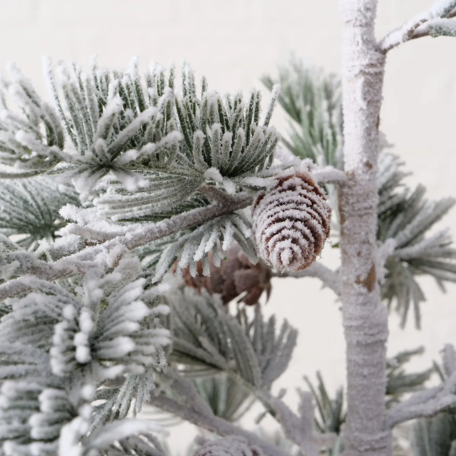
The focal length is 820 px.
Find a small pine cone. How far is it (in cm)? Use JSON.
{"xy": [292, 223], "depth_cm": 38.6}
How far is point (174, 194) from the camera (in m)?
0.41
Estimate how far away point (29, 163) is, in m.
0.35
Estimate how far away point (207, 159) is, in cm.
40.3
